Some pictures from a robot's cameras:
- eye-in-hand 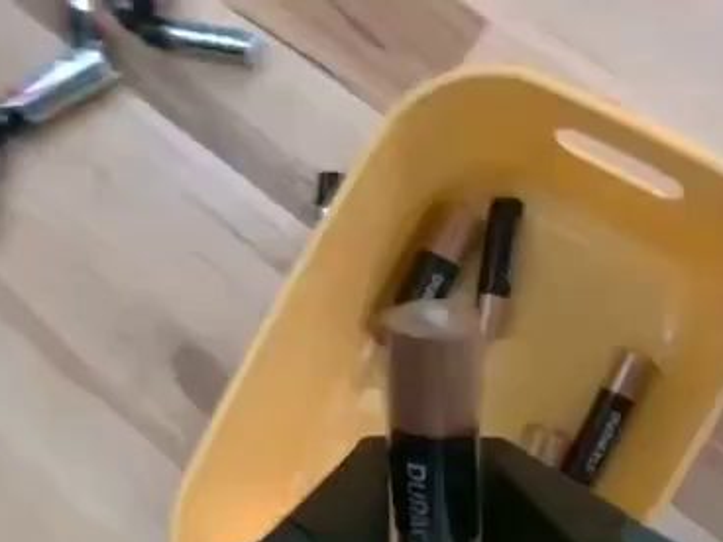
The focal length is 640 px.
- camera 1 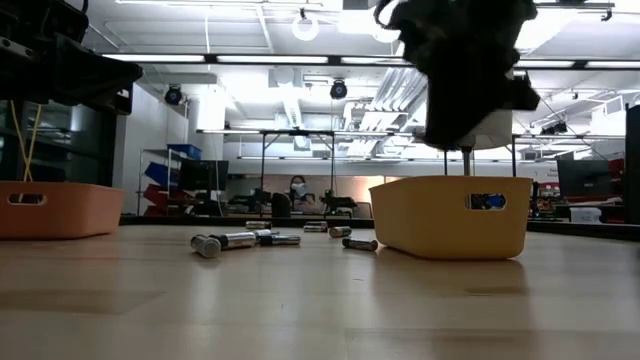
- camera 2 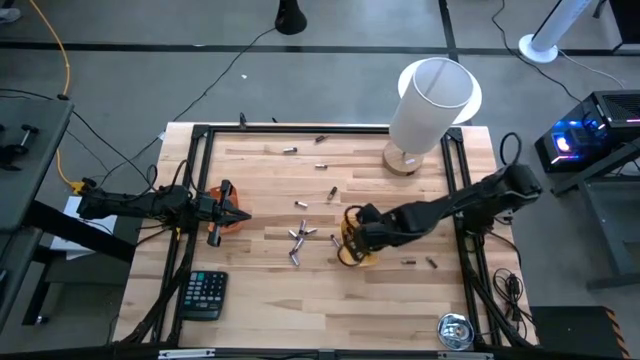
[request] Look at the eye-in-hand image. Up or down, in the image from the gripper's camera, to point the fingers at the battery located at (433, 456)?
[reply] Up
